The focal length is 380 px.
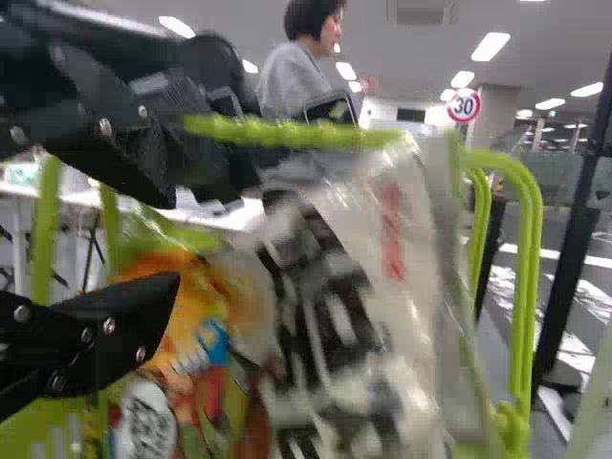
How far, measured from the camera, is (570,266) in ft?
5.064

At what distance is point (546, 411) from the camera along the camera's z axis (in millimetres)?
1647

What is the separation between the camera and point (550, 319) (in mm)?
1665

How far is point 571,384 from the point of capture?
180.3 cm
